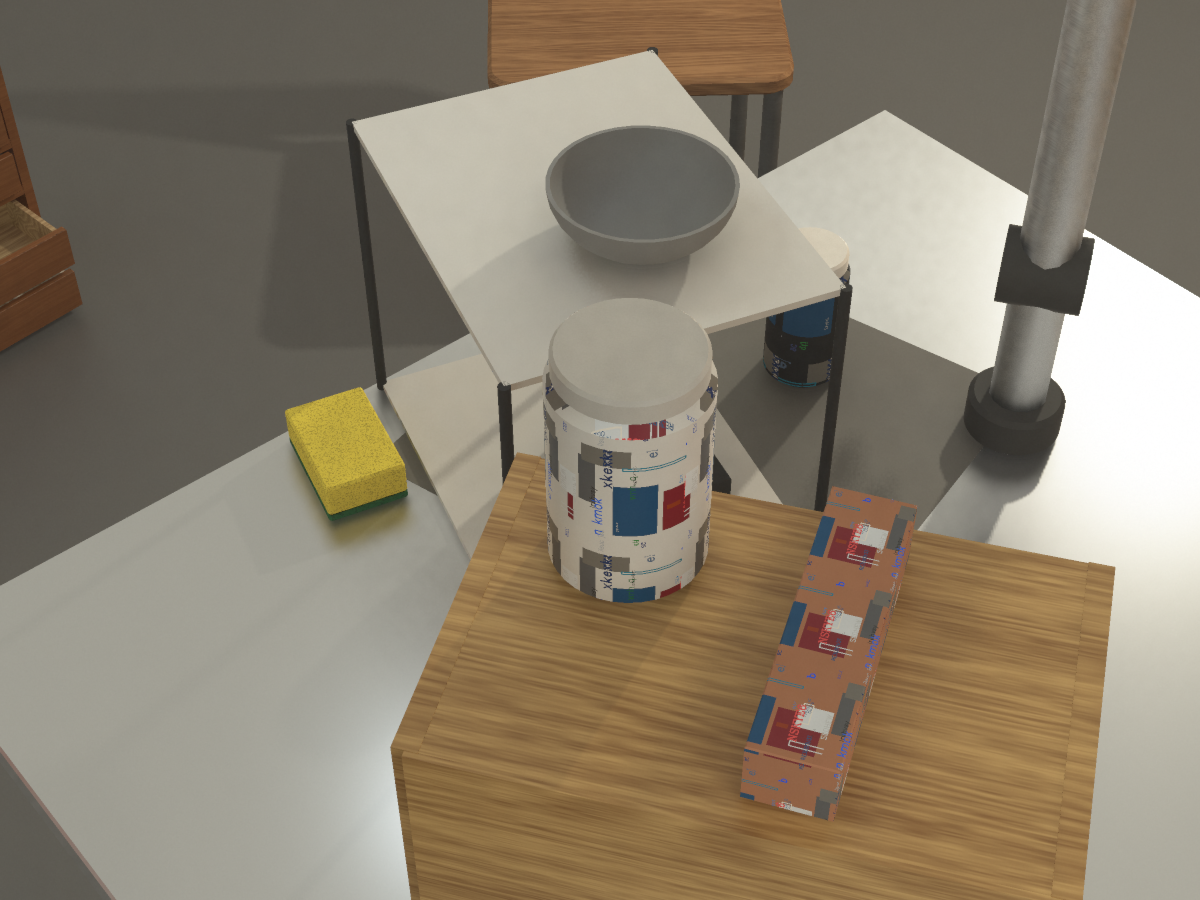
### Pick the nearer of the bowl at (642, 193) and the box at (828, 655).
the box

### From this vantage point, how far off is the jar at (629, 448)?
0.88 m

### So how much further back is the sponge at (346, 453) than the spot at pixel (636, 585), then?
0.45 m

### Compared with the spot at pixel (635, 699), is the spot at pixel (461, 562) closer to the camera?
no

### Looking at this photo, is the spot at pixel (841, 849) farther from the camera than the spot at pixel (1059, 237)?
no

### The spot at pixel (61, 261) closer than 1.3 m to the lens?
no

### Looking at this photo, what's the depth of the spot at pixel (596, 51)?
2.68 m

### Not the pixel distance, the real one: how far is the sponge at (346, 453) from the bowl at (642, 193)?
0.32 m

